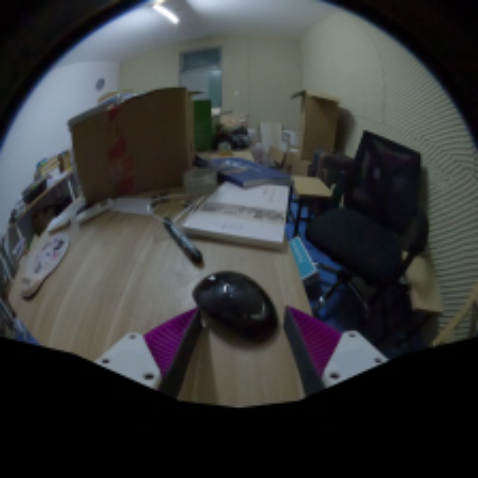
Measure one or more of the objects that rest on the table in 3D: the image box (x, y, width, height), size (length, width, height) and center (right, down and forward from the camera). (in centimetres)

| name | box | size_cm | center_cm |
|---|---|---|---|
| black computer mouse | [192, 271, 85, 70] | [9.7, 5.7, 3.4] | [-0.3, 7.4, 19.8] |

